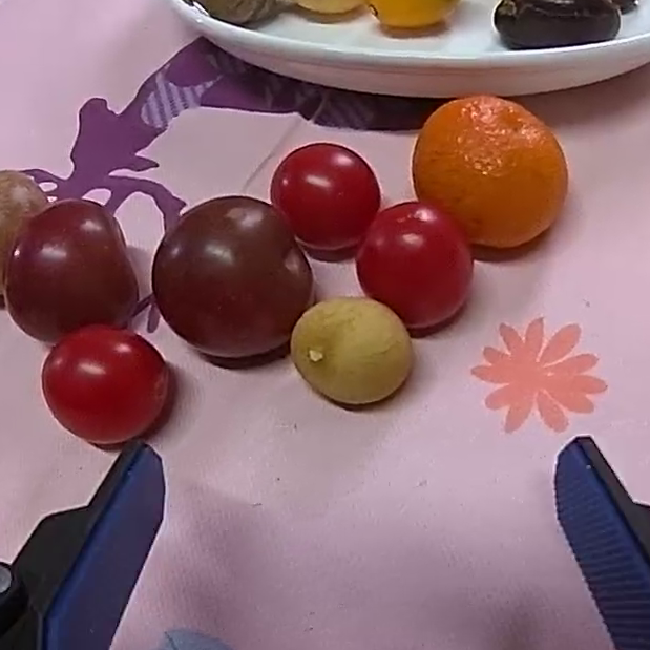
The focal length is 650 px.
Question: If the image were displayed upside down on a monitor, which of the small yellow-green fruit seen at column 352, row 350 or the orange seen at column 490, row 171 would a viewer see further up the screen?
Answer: the small yellow-green fruit

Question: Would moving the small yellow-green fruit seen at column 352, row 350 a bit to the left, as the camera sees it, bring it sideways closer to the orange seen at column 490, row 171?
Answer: no

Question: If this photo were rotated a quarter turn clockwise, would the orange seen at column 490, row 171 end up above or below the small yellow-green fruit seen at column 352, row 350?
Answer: below

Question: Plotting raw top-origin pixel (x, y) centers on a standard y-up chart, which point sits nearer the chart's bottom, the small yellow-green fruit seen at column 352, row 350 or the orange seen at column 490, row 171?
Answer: the orange

